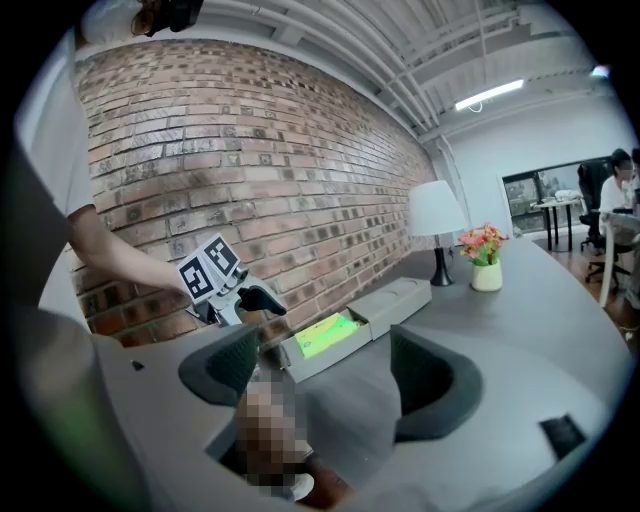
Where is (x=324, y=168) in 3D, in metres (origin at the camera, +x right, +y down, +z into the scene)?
(0.013, -0.378, 0.623)

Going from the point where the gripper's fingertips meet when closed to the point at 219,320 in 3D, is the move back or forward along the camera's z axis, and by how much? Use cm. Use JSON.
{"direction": "forward", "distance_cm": 8.7}

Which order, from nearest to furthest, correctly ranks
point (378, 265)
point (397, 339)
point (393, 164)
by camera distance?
point (397, 339), point (378, 265), point (393, 164)

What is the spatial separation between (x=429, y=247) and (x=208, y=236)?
6.046 feet

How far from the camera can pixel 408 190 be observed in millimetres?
1251

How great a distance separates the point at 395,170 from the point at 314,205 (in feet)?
3.339

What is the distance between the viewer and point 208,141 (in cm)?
34.2

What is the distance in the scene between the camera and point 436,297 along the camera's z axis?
0.409 metres

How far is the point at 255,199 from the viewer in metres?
0.433

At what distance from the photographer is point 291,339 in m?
0.363

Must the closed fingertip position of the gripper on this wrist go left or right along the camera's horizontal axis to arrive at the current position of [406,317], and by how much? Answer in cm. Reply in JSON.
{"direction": "right", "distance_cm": 24.0}

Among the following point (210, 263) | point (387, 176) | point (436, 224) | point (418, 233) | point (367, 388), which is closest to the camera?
point (210, 263)

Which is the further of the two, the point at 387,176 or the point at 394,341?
the point at 387,176

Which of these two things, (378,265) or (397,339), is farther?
(378,265)

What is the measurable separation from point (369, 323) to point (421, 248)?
4.160ft

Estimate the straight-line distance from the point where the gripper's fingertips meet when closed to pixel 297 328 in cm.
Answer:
42.5

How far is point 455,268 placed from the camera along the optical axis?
543 millimetres

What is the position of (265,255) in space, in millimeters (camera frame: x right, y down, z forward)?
(-170, 8, 439)

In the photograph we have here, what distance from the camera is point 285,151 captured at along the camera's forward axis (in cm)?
51.1

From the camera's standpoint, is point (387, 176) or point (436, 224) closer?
point (436, 224)

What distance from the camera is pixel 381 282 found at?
2.323ft

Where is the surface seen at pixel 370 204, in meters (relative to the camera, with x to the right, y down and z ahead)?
(0.276, -0.273, 0.806)

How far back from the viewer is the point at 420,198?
425mm

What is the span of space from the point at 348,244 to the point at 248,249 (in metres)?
0.416

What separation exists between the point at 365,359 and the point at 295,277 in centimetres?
31.7

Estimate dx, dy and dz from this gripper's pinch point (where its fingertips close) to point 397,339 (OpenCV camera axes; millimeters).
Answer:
(51, -3, -32)

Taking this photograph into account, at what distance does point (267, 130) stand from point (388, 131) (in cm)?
144.3
